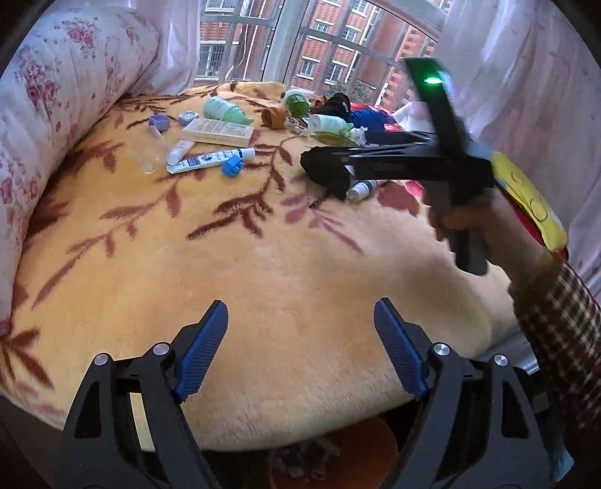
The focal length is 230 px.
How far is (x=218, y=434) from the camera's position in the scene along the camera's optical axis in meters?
0.097

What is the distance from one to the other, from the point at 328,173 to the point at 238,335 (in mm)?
236

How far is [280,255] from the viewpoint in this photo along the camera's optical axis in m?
0.201

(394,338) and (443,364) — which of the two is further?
(394,338)

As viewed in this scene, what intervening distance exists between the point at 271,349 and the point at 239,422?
0.179 feet

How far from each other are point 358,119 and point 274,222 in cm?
35.0

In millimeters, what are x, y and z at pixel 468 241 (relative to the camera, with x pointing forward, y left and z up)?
(185, -164, 3)

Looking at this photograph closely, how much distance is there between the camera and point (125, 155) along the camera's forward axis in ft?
0.755

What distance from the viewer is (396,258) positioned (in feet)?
0.777

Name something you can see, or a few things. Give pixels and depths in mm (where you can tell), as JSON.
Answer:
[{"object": "orange bin", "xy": [360, 444]}, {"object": "clear cup", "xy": [148, 151]}, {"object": "checked sleeve", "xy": [555, 324]}, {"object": "yellow floral blanket", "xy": [286, 263], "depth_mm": 195}, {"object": "rolled floral quilt", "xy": [45, 113]}]

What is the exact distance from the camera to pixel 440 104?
0.125m

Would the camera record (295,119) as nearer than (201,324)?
No

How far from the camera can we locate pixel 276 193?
273 millimetres

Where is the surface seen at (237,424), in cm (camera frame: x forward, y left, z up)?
(10.3, 3.9, -10.6)

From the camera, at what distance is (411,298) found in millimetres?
197

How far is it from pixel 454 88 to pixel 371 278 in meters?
0.716

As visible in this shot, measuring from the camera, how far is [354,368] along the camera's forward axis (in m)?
0.143
